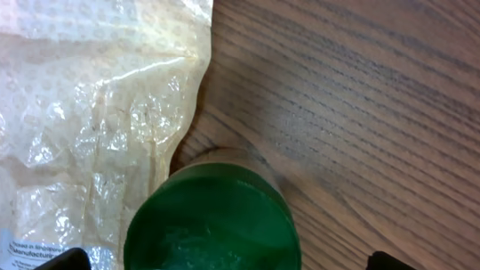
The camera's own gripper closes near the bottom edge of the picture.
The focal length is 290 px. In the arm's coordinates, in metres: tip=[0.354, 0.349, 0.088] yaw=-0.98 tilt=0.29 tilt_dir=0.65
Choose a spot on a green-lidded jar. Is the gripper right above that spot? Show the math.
Green-lidded jar: pixel (212, 248)
Spot straight below the gripper: (234, 254)
Error right in the picture ≈ -0.008 m
Error up in the picture ≈ 0.003 m
Picture right, in the arm's axes = (cos(yaw), sin(yaw)) = (cos(-0.98), sin(-0.98)) = (0.557, -0.830)
Picture up, in the arm's axes = (-sin(yaw), cos(yaw)) = (0.830, 0.557)
Move = error right × picture right + error up × picture up = -0.008 × (0.557, -0.830) + 0.003 × (0.830, 0.557) = (-0.002, 0.008) m
Goal = tip + move = (0.354, 0.349) + (-0.002, 0.008) = (0.352, 0.357) m
Length of the move = √((-0.002)² + 0.008²) = 0.008 m
Lined up (within 0.02 m)? 0.008 < 0.02, so yes
